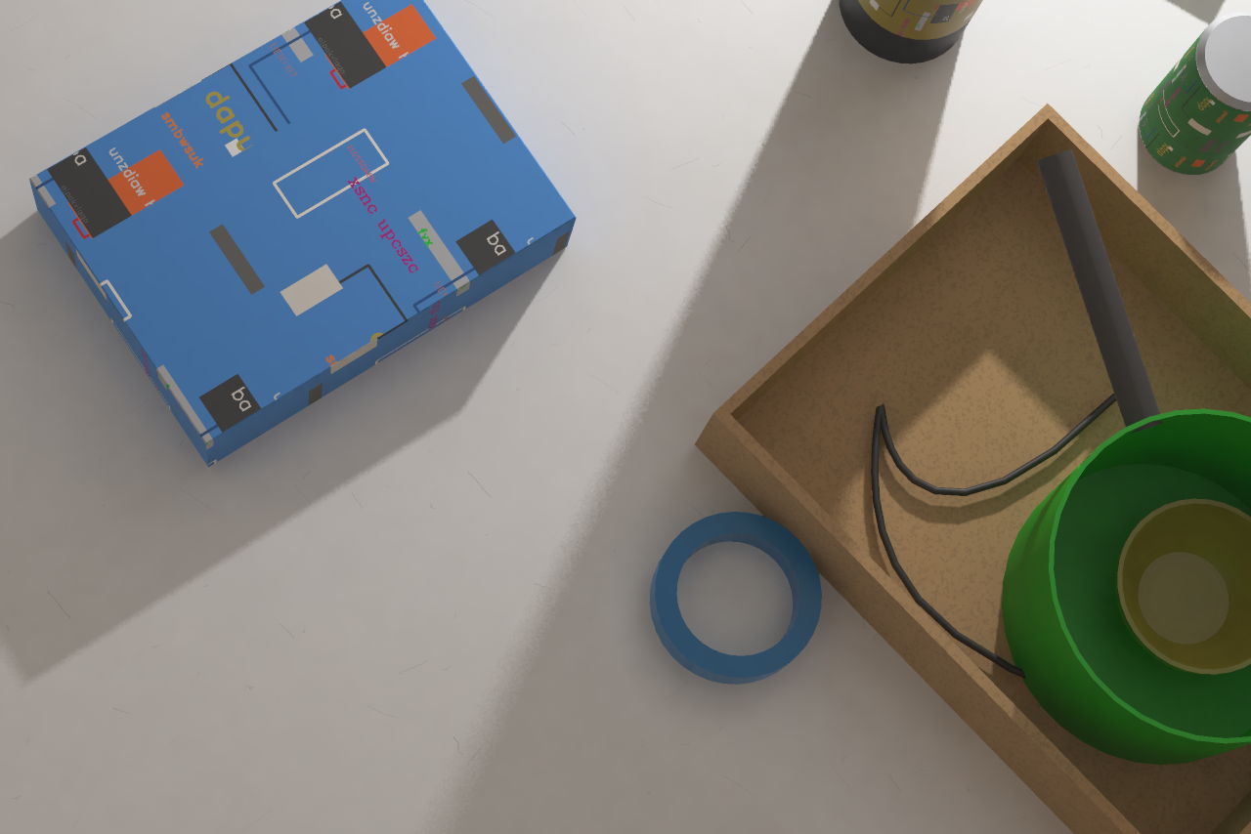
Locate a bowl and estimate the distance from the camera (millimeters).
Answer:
(1189,586), 1648 millimeters

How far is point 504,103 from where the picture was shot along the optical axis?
1687 millimetres

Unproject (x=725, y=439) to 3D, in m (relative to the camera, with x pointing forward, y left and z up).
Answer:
(1.589, -0.061, -0.014)

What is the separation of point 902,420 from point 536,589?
0.26 m

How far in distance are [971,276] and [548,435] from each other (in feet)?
0.97

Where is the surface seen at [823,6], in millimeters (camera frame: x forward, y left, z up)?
(1733, -130, 271)

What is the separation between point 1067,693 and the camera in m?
1.57

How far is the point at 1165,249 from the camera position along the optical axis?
1653 millimetres

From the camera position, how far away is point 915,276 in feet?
5.54

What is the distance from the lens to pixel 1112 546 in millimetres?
1653

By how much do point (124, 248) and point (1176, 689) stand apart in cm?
69.9

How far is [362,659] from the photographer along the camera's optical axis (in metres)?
1.58

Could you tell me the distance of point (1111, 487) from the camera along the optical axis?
5.456ft

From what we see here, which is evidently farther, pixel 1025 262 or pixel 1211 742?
pixel 1025 262

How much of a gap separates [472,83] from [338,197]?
112 millimetres

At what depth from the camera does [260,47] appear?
1.61 m

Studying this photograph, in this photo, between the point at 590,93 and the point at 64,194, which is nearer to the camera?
the point at 64,194

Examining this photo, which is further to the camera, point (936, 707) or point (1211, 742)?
point (936, 707)
